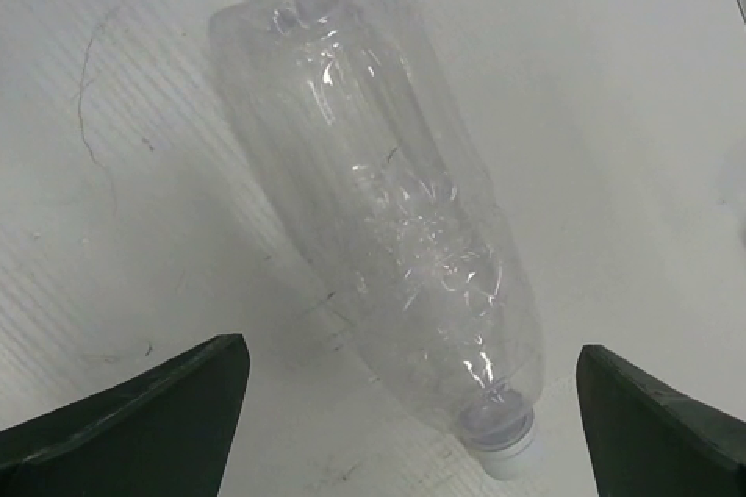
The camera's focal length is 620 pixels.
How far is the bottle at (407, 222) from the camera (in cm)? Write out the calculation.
True size ~ 8.3 cm
Endpoints: (310, 263), (491, 187)
Size in pixels = sqrt((491 - 310)**2 + (263 - 187)**2) = 196 px
Distance = focal length * true size / size in pixels = 620 * 8.3 / 196 = 26.3 cm
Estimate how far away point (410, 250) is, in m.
0.22
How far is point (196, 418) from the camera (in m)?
0.12
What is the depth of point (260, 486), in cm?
24.9
